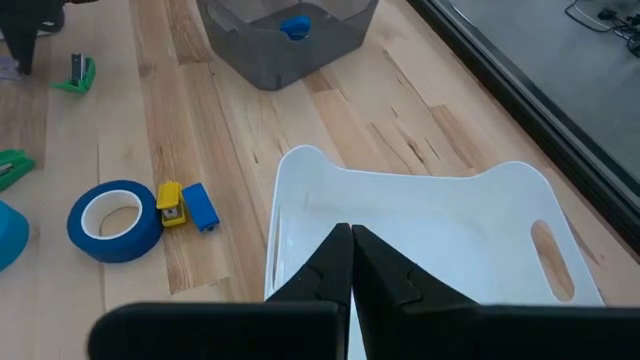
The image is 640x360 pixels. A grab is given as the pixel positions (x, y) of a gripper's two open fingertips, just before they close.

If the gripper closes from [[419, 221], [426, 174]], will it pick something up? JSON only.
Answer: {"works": true}

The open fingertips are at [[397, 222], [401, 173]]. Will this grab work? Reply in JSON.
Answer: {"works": true}

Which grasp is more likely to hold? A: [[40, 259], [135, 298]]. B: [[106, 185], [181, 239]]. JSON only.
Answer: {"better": "B", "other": "misses"}

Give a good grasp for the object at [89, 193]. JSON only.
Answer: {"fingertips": [[132, 272], [157, 183]]}

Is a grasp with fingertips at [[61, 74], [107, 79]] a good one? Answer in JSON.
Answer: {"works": true}

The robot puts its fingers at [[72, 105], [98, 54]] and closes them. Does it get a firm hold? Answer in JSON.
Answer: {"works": true}

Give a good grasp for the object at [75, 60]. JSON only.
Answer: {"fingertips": [[64, 75], [103, 80]]}

